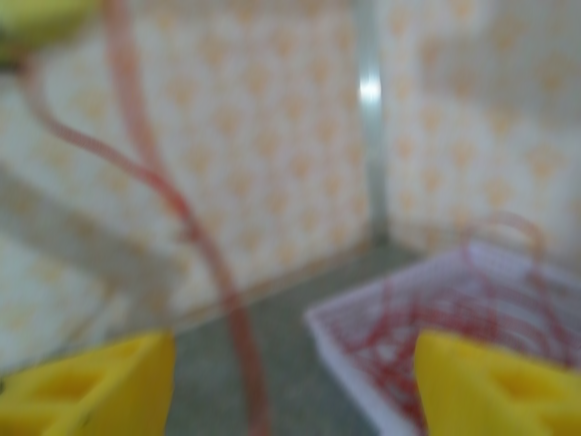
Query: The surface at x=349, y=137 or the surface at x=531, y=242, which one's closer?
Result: surface at x=531, y=242
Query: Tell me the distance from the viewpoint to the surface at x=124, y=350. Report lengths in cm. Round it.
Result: 8
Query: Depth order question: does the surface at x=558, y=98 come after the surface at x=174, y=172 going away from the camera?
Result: Nope.
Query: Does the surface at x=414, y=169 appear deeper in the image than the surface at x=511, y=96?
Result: Yep.
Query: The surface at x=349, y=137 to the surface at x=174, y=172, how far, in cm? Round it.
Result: 39
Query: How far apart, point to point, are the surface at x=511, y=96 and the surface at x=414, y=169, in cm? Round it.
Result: 25
